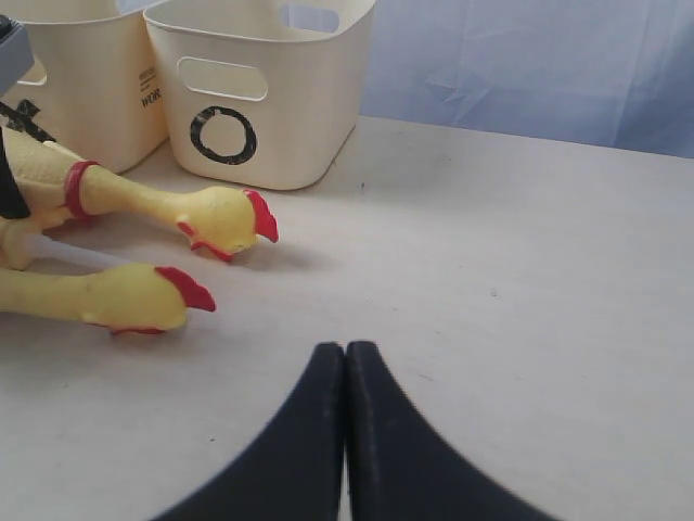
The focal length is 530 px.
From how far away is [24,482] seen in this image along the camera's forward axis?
274 mm

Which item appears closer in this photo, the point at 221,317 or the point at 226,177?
the point at 221,317

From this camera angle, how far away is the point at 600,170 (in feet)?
1.945

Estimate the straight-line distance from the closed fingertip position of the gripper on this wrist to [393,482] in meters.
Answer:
0.055

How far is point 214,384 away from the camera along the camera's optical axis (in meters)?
0.329

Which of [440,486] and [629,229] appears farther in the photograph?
[629,229]

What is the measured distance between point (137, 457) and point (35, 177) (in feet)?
0.788

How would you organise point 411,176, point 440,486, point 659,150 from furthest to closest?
point 659,150 > point 411,176 > point 440,486

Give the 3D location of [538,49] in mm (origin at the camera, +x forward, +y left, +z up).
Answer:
(715, -255, 250)

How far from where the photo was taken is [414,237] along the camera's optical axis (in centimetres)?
46.8

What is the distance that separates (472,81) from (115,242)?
0.536m

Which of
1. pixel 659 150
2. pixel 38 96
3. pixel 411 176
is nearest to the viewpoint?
pixel 38 96

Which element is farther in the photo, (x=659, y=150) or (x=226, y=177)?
(x=659, y=150)

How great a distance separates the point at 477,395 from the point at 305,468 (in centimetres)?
28.6

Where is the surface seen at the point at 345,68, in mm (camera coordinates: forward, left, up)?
(502, 1, 158)

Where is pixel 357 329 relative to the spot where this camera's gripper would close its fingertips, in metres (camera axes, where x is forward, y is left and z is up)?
(0.252, -0.008, -0.032)

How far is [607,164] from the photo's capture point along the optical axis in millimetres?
609

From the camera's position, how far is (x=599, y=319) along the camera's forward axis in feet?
1.302

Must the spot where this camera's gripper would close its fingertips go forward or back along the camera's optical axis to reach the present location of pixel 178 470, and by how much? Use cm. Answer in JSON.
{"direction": "forward", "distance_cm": 16.3}

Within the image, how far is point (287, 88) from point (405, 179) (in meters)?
0.167

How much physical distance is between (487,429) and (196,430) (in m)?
0.167

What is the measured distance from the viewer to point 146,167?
537mm

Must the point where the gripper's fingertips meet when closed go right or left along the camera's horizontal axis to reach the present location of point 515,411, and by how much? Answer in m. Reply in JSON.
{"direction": "right", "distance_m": 0.103}

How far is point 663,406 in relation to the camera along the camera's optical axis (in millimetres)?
335

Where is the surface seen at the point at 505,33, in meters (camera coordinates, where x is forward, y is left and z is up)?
(0.712, -0.211, 0.270)

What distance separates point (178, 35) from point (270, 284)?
8.50 inches

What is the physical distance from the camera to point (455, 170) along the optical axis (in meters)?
0.575
